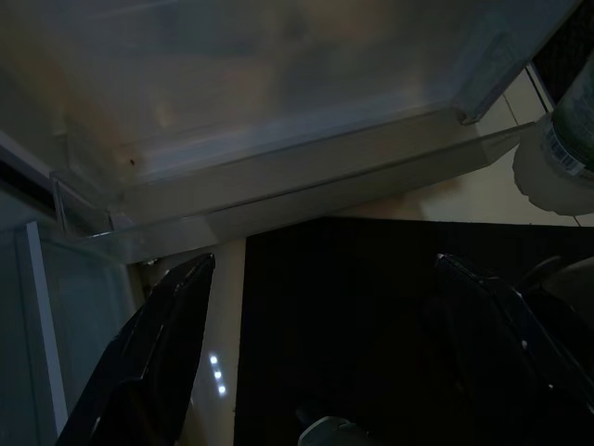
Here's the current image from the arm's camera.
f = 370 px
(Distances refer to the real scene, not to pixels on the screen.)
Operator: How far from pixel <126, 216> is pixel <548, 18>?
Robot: Around 431 mm, point to point.
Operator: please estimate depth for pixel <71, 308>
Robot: I'd estimate 415 mm.
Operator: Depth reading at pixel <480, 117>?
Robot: 421 mm or so.
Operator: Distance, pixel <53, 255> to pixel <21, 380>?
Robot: Straight line: 128 mm.
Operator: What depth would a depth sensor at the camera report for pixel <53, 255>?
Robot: Maybe 407 mm.
